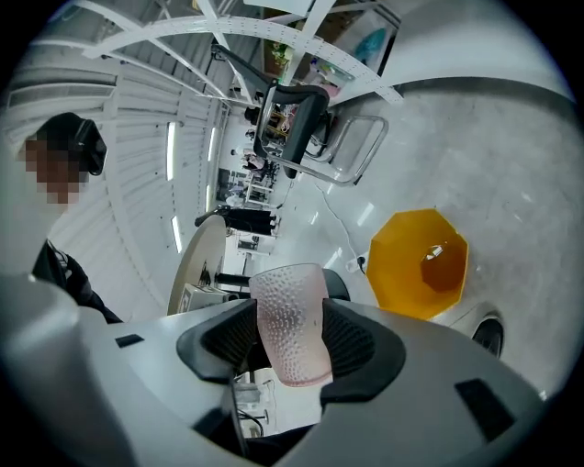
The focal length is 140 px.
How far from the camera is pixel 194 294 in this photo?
175 millimetres

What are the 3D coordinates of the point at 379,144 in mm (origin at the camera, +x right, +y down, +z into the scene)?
(512, -514, 641)

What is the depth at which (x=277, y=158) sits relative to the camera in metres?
0.565

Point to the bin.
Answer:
(419, 261)

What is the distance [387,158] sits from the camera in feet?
1.929

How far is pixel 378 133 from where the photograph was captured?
64.3cm

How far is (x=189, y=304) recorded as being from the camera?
16.7 cm

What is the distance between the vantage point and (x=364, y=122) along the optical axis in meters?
0.782

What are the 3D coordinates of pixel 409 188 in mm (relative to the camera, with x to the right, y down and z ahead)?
(493, -185, 461)

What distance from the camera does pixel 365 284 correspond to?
0.564 meters

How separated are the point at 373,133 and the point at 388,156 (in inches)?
10.35

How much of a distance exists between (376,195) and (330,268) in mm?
489

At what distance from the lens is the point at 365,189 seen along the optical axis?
0.694 m
